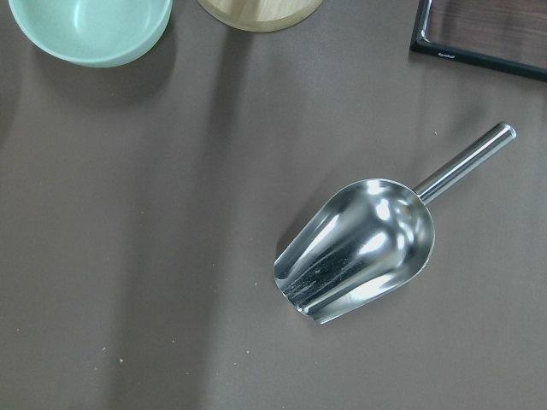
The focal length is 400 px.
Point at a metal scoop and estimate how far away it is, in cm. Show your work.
Location: (367, 243)
Endpoints: (382, 179), (424, 264)
Span in the image = sqrt((424 - 382)**2 + (264 - 179)**2) = 95 px
Physical span ~ 8.0 cm
Distance from the camera = focal length * physical span / span in the image = 400 * 8.0 / 95 = 33.7 cm
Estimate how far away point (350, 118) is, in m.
0.377
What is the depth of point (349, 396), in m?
0.369
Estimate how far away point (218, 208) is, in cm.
37.2
